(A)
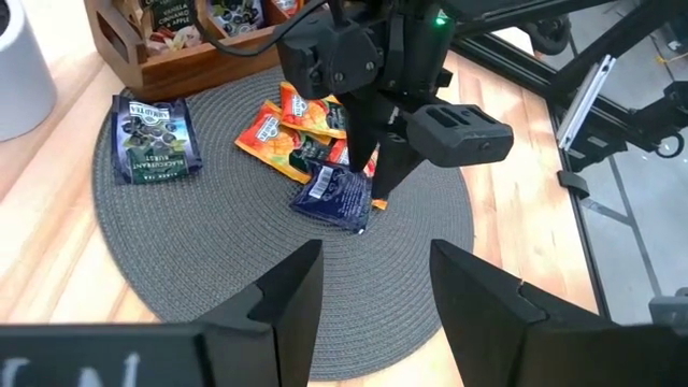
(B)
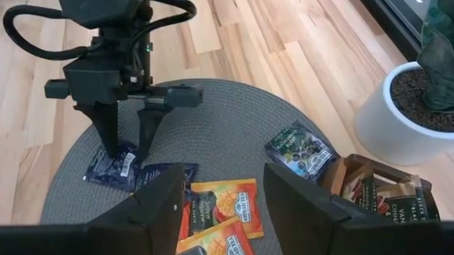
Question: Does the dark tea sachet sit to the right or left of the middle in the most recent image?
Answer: right

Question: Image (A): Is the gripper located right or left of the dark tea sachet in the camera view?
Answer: right

